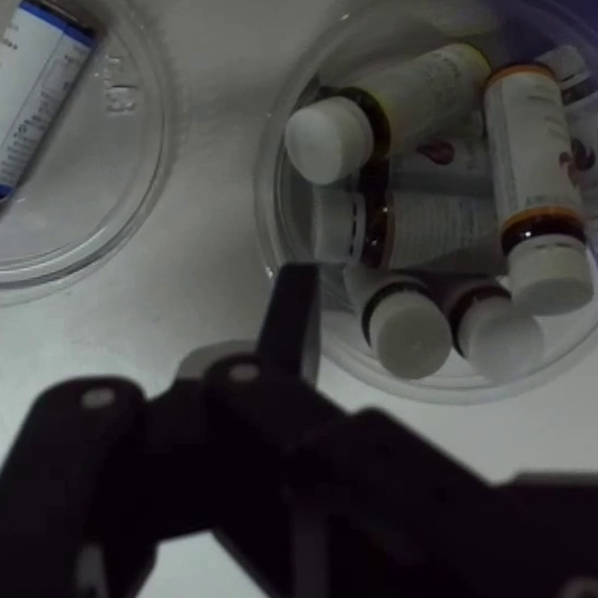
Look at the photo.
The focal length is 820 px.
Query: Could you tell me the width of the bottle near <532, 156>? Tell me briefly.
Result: Side to side, the width of the bottle near <532, 156> is about 2 cm.
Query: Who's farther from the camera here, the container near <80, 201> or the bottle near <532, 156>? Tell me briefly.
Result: For the container near <80, 201> versus the bottle near <532, 156>, the deeper object is the container.
